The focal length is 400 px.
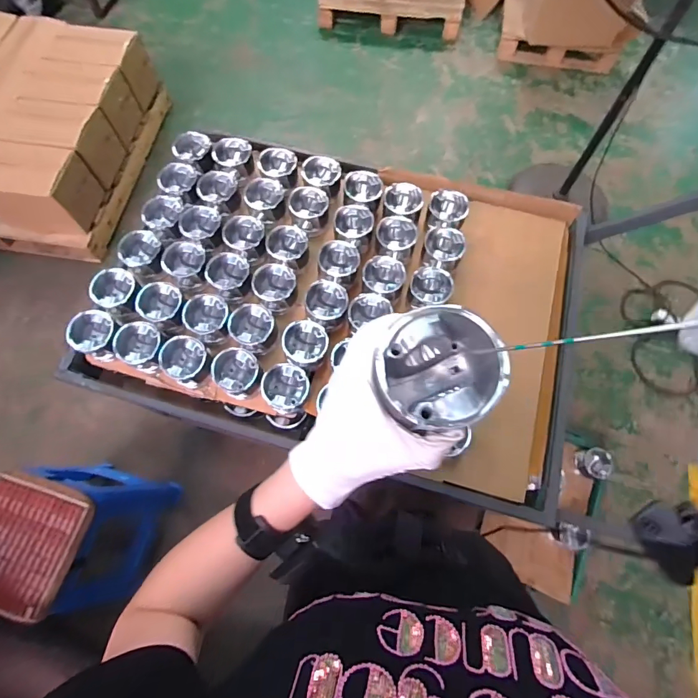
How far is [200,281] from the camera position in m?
0.933

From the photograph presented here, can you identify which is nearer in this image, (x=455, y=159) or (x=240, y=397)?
(x=240, y=397)

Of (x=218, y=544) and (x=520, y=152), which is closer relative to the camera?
(x=218, y=544)

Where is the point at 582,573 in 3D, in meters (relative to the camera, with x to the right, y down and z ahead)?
(0.709, 0.683, 1.226)

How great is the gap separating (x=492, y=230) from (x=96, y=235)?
1.620 metres

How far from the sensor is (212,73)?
6.772ft

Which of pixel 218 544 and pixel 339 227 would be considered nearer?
pixel 218 544

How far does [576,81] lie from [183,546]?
264.2cm

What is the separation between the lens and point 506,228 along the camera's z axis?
1.020 metres

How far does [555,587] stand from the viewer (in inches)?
47.62

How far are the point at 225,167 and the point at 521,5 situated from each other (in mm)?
2135

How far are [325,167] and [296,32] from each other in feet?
5.911

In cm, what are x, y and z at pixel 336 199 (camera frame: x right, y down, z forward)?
(-3.1, -37.9, 102.5)

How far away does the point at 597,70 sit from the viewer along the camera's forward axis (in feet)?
6.683

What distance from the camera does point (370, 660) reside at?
25.6 cm

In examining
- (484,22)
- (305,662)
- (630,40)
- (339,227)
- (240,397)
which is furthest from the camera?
(484,22)

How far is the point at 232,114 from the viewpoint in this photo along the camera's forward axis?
2113mm

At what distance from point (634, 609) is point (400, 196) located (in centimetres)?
142.1

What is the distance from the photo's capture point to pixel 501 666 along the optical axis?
10.01 inches

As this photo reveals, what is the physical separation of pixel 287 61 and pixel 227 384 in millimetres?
1984

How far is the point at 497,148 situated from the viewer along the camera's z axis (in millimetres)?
2058

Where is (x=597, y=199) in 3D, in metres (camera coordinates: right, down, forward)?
(1.080, -0.649, 1.753)

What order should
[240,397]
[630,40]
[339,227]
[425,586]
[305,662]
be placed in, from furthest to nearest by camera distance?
[630,40] → [339,227] → [240,397] → [425,586] → [305,662]
